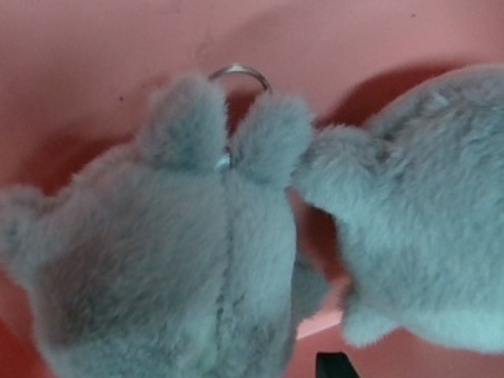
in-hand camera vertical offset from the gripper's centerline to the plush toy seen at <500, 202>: 4.8 centimeters up
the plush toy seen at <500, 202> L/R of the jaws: right
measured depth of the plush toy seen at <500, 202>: 14.3 centimeters
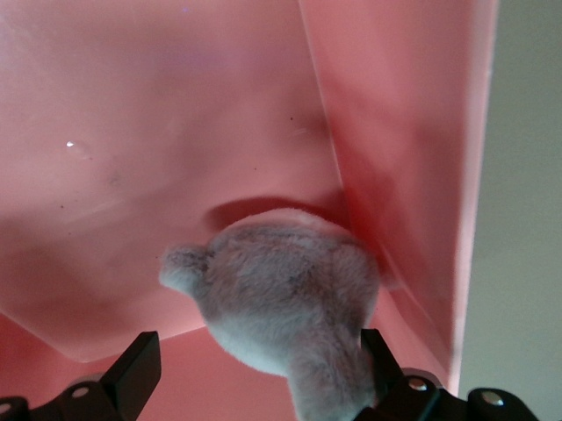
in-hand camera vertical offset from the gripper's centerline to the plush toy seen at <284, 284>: 3.4 centimeters up
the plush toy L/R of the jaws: right
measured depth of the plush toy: 13.6 centimeters
